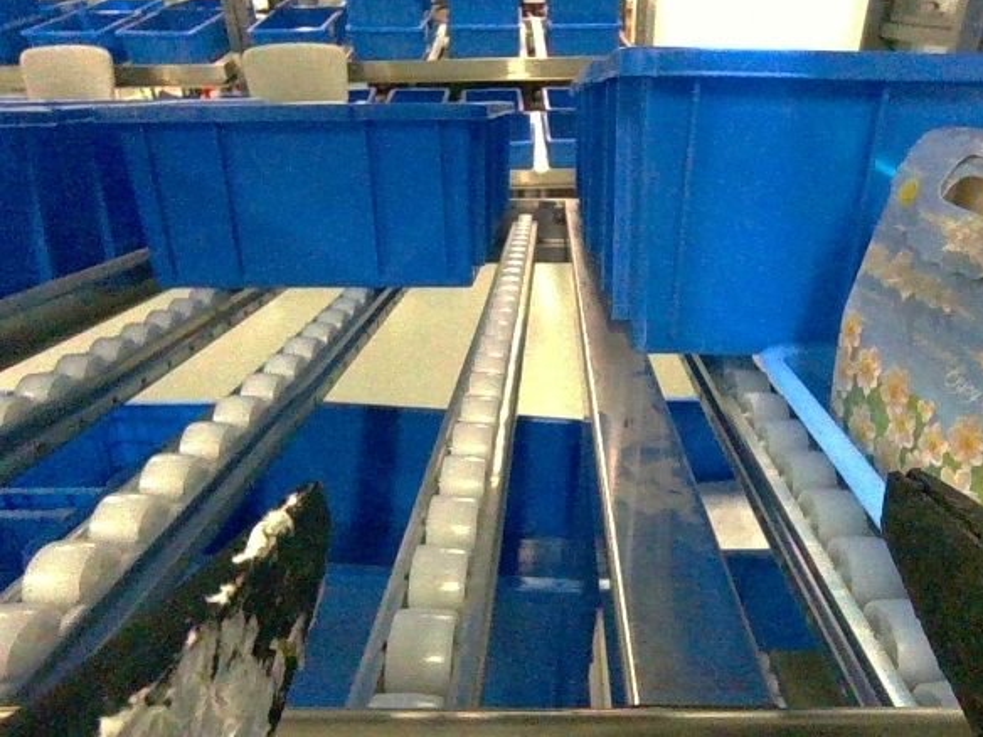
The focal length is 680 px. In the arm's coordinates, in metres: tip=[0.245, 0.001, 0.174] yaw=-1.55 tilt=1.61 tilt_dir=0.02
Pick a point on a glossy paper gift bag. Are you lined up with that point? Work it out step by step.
Glossy paper gift bag: pixel (955, 374)
Spot straight below the gripper: below the image
Offset right in the image ≈ 0.141 m
Offset up in the image ≈ 0.137 m
Image right, in the arm's axes = (cos(yaw), sin(yaw)) = (cos(-1.55), sin(-1.55)) = (0.021, -1.000)
Image up, in the arm's axes = (-sin(yaw), cos(yaw)) = (1.000, 0.021)
Move = offset right · image right + offset up · image up = 0.141 · (0.021, -1.000) + 0.137 · (1.000, 0.021) = (0.140, -0.138) m
Target = tip + move = (0.245, 0.001) + (0.140, -0.138) = (0.385, -0.137) m
Distance to move = √(0.140² + (-0.138)²) = 0.197 m
Lined up (within 0.02 m)? 0.197 ≥ 0.02, so no
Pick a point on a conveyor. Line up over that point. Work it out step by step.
Conveyor: pixel (286, 413)
Spot straight below the gripper: below the image
Offset right in the image ≈ -0.187 m
Offset up in the image ≈ 0.303 m
Image right, in the arm's axes = (cos(yaw), sin(yaw)) = (cos(-1.55), sin(-1.55)) = (0.021, -1.000)
Image up, in the arm's axes = (-sin(yaw), cos(yaw)) = (1.000, 0.021)
Move = offset right · image right + offset up · image up = -0.187 · (0.021, -1.000) + 0.303 · (1.000, 0.021) = (0.299, 0.193) m
Target = tip + move = (0.245, 0.001) + (0.299, 0.193) = (0.544, 0.194) m
Distance to move = √(0.299² + 0.193²) = 0.356 m
Lined up to begin with (within 0.02 m)? 0.356 ≥ 0.02, so no
